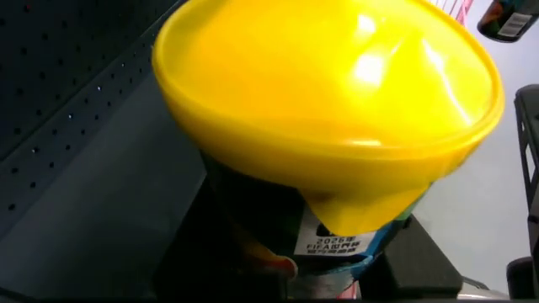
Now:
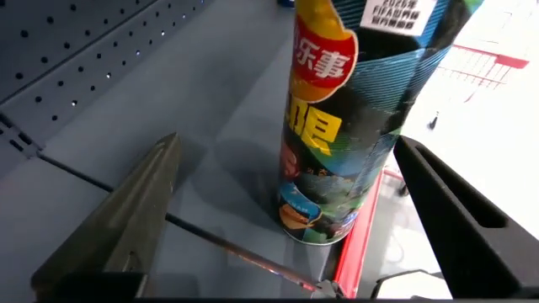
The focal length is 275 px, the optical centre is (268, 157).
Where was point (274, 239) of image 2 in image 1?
out of view
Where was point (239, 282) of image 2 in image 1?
out of view
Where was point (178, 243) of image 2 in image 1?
out of view
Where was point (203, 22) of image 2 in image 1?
[153, 79]
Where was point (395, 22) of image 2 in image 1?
moved
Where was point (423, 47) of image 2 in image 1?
moved
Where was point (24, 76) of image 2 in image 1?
out of view
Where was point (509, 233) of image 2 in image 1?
on the gripper
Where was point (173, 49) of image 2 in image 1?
[124, 115]
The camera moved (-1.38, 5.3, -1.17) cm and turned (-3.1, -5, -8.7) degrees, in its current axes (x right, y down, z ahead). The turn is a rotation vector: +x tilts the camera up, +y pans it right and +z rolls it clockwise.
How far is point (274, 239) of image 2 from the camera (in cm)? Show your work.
Same point in image 1: out of view, so can't triangulate
Depth by eye ≈ 22.2 cm
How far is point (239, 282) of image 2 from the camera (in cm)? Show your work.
Same point in image 1: out of view, so can't triangulate
Depth by eye ≈ 20.3 cm
